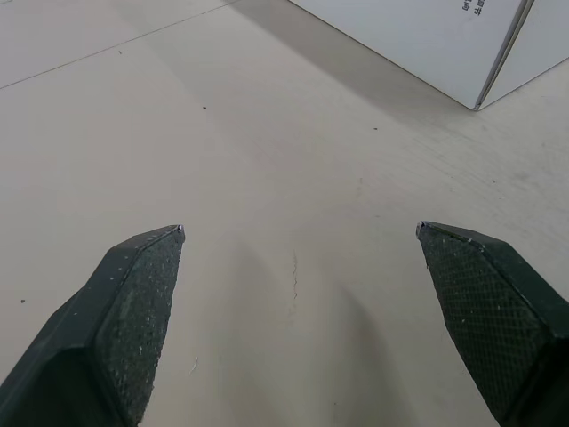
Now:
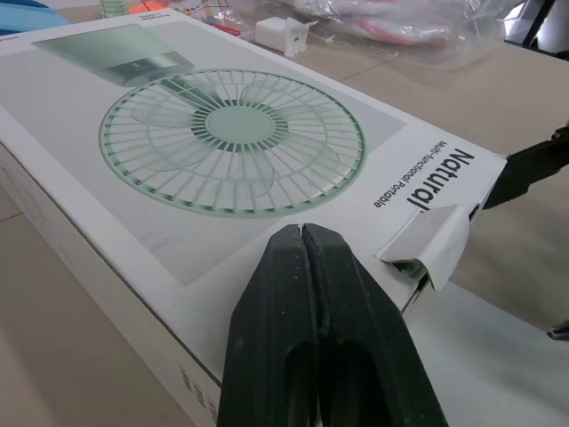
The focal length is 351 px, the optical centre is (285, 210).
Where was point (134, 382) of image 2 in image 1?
[373, 63]
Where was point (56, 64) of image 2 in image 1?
out of view
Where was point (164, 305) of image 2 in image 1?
out of view
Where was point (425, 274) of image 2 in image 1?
out of view
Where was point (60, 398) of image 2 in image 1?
[328, 67]
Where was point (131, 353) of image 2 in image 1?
[366, 53]
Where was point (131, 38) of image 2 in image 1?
out of view
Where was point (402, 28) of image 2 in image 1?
out of view
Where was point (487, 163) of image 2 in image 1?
out of view
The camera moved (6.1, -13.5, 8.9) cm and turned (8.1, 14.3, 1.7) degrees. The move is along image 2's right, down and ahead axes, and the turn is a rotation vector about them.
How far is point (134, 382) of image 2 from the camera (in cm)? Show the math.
Match in image 1: (373, 63)
Lens distortion: small
With the camera's turn undone = (373, 63) rotated by (-8.1, -14.3, -1.7) degrees = (278, 121)
Disparity in y = 121 - 382 = -261 px
Pixels from centre = 121 - 210 = -89 px
Depth = (focal length * move down - pixels from centre * move ahead) / disparity = (351 * (-13.5) - (-89) * 8.9) / (-261) = (-4738.5 - (-792.1)) / (-261) = -3946.4 / (-261) = 15.1 cm
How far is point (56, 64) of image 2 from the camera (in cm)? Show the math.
Match in image 1: out of view, so can't triangulate
Depth ≈ 17.7 cm
